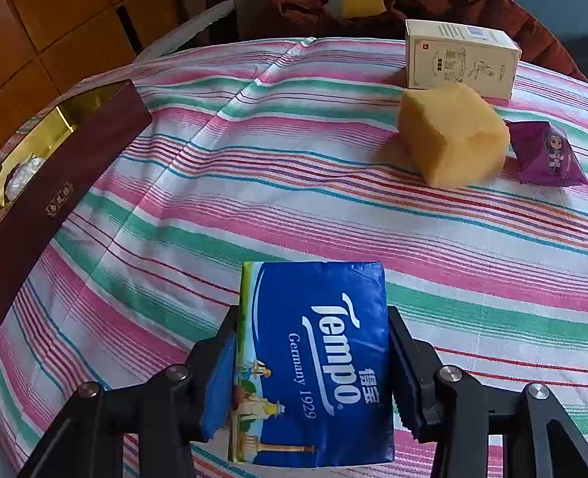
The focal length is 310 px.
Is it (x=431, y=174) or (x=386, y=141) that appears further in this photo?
(x=386, y=141)

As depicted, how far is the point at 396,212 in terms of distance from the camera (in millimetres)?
162

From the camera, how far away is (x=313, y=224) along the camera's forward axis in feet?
0.55

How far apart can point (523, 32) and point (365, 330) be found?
51.0 centimetres

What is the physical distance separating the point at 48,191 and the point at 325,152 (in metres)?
0.24

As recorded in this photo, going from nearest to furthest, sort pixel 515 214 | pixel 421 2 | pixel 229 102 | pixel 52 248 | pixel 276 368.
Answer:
pixel 276 368 < pixel 515 214 < pixel 52 248 < pixel 229 102 < pixel 421 2

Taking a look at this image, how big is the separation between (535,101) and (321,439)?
308 mm

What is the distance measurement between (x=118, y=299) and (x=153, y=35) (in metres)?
1.35

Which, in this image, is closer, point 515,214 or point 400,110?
point 515,214

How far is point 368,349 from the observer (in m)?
0.09

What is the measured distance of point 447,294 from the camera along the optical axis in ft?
0.43

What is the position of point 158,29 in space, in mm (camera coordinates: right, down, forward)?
(-613, -905, 1040)

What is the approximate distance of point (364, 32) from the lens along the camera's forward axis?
0.51 meters

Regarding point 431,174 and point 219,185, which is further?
point 219,185

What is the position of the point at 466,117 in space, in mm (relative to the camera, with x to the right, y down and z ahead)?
(98, -70, 149)

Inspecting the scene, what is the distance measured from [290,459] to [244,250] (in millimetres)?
109

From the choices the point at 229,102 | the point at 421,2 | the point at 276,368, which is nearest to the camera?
the point at 276,368

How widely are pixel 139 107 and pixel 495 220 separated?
0.33 metres

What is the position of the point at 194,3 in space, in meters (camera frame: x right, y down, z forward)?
(-0.491, -1.094, 1.098)

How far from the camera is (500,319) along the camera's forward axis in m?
0.12

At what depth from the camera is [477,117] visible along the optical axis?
0.15 m

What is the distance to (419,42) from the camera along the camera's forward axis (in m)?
0.19

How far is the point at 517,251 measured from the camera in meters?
0.13
